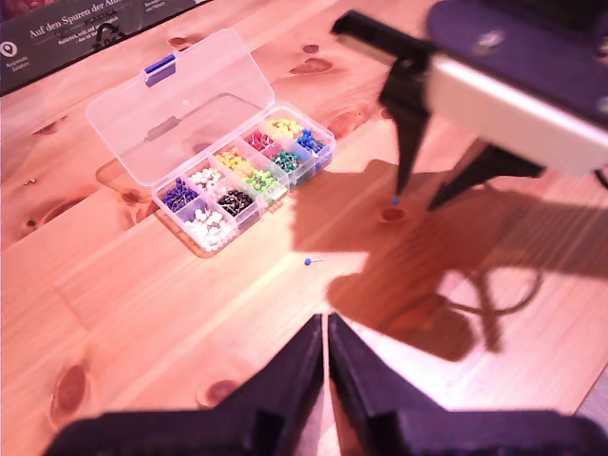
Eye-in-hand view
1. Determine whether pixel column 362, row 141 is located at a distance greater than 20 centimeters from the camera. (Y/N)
Y
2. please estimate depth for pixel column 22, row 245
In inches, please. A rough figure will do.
12 inches
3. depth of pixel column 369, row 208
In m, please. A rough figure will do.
0.30 meters
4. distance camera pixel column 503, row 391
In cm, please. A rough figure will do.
23 centimeters
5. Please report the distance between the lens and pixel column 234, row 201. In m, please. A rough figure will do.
0.30 meters
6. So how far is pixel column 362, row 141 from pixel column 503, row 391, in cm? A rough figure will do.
20 centimeters
